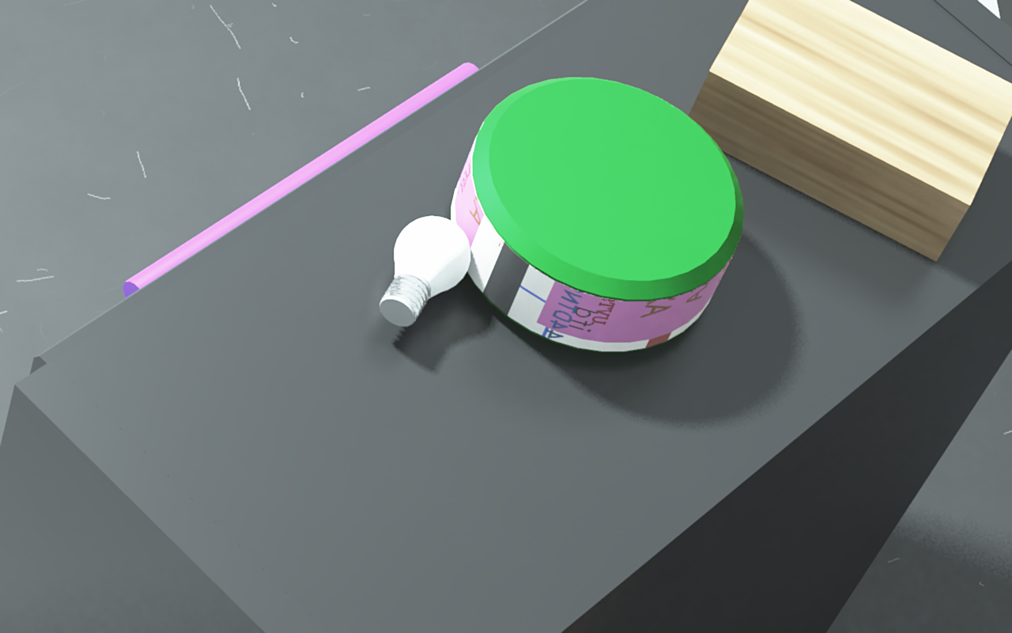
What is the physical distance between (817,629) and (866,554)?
0.188ft

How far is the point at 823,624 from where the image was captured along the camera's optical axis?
126.7 centimetres

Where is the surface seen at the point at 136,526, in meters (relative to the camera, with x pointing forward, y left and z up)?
(0.868, 0.103, -0.058)

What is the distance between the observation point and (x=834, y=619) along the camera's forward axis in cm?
128.0

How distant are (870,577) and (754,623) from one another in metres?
0.217

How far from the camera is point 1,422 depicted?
4.158 ft

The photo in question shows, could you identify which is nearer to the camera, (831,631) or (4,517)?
(4,517)

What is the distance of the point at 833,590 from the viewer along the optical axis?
4.007ft

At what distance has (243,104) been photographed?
4.600ft

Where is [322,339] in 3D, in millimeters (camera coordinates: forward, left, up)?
(913, 54, -7)

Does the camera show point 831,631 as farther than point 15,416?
Yes

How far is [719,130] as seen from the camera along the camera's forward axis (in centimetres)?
99.4

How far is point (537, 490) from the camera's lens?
35.45 inches

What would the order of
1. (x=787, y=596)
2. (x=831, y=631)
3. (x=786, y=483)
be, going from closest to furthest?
(x=786, y=483), (x=787, y=596), (x=831, y=631)

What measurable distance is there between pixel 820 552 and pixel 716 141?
19.8 centimetres

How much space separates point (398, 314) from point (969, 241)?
205 mm

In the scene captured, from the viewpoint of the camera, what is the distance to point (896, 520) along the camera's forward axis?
3.995 feet

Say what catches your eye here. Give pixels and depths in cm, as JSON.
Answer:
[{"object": "bulb", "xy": [424, 267], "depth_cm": 91.5}]
